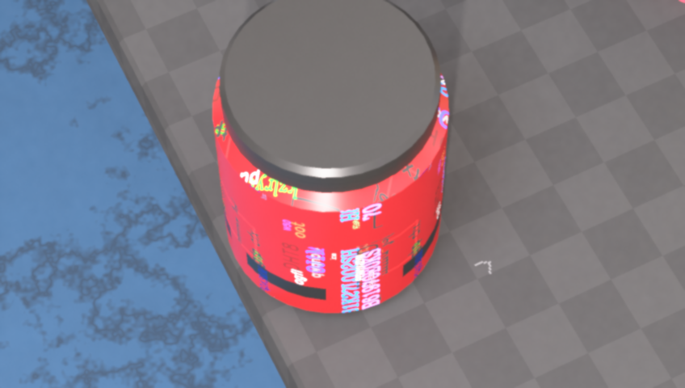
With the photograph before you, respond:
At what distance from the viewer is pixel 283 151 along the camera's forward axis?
679 mm

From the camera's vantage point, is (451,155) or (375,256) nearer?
(375,256)

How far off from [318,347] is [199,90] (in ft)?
0.390

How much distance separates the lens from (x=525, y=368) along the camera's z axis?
0.758m

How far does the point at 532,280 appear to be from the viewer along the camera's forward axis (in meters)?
0.774

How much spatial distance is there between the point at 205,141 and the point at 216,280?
784 mm

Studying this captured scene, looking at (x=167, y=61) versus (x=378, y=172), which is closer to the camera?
(x=378, y=172)

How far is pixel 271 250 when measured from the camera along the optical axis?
0.730m

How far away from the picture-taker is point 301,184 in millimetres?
683

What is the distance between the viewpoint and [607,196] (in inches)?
31.12

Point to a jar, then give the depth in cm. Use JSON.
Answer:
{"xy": [331, 150], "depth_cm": 67.9}

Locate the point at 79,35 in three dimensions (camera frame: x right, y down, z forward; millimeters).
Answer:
(-212, -127, 1683)

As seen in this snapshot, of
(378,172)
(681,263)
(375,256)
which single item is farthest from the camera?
(681,263)

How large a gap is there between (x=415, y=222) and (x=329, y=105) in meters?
0.063

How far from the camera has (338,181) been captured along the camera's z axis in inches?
26.74

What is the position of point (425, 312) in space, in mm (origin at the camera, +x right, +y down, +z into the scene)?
(30, 44, 768)

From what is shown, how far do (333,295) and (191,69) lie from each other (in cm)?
12.3

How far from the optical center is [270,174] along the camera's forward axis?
2.252 ft
